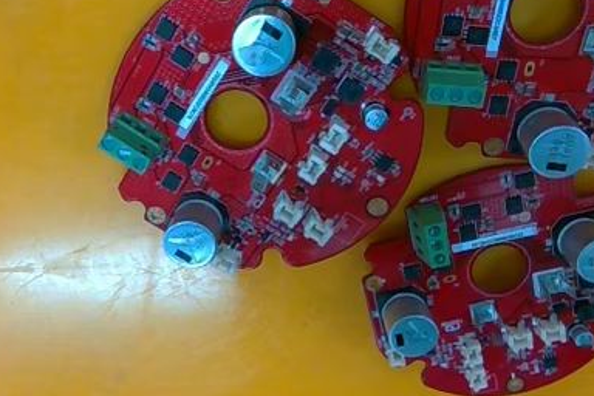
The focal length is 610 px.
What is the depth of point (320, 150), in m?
0.18
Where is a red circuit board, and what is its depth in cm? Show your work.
Position in the image: (364, 180)
Endpoints: (137, 35), (393, 206)
Apparent size = sqrt((393 - 137)^2 + (206 - 35)^2) = 308 px
Physical size ≈ 9.2 cm
Depth = focal length * physical size / apparent size = 610 * 9.2 / 308 = 18.2 cm
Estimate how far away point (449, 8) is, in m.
0.17
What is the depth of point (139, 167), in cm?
17.7
